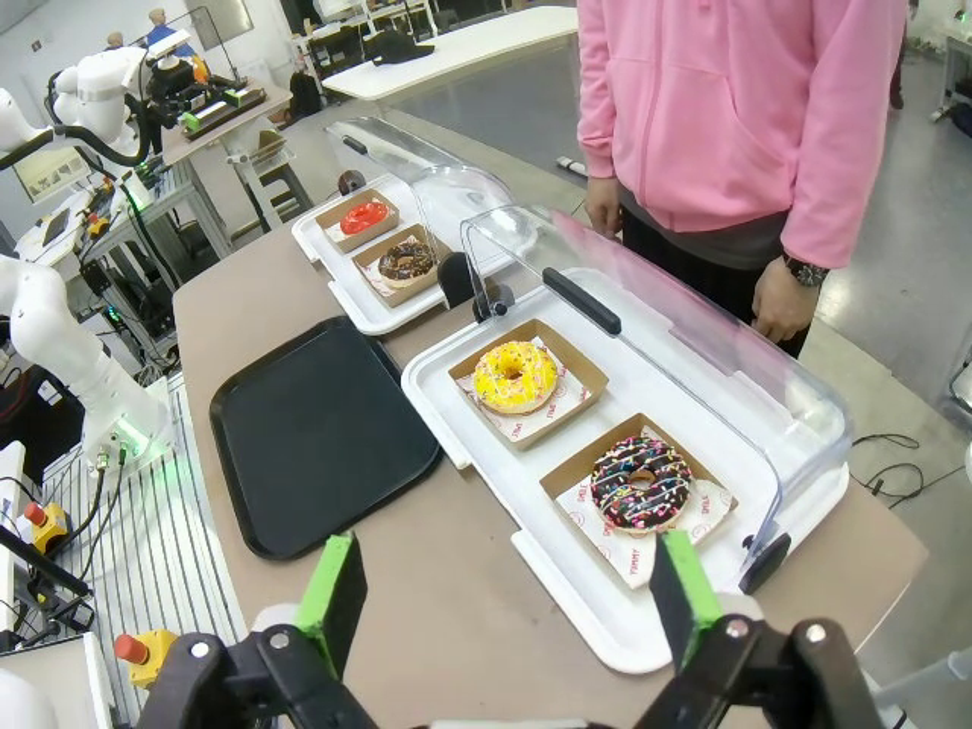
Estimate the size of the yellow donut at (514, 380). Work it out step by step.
Actual span ~ 9.2 cm
Edge pixels: (474, 378), (556, 378)
Span in pixels = 556 - 474 = 82 px
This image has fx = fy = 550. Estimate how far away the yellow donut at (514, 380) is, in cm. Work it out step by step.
Distance = focal length * actual span / span in pixels = 550 * 9.2 / 82 = 61.7 cm
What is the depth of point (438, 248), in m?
0.83
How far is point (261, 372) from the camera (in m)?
0.78
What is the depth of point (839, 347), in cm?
149.6
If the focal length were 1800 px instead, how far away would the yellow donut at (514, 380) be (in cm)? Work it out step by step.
Distance = focal length * actual span / span in pixels = 1800 * 9.2 / 82 = 202.0 cm
